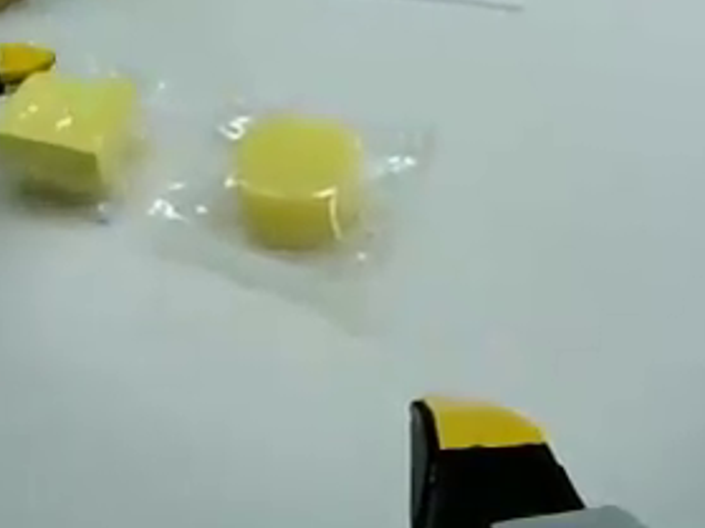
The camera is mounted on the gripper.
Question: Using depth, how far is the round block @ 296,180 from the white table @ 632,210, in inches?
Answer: It comes to 8.6in.

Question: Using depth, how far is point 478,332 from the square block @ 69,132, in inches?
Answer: It comes to 11.4in.

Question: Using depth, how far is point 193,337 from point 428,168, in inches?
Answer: It comes to 7.1in.

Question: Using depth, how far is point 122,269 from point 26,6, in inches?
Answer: It comes to 21.3in.

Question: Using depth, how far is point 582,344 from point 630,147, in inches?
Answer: It comes to 6.3in.

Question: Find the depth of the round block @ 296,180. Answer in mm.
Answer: Roughly 292mm from the viewpoint.

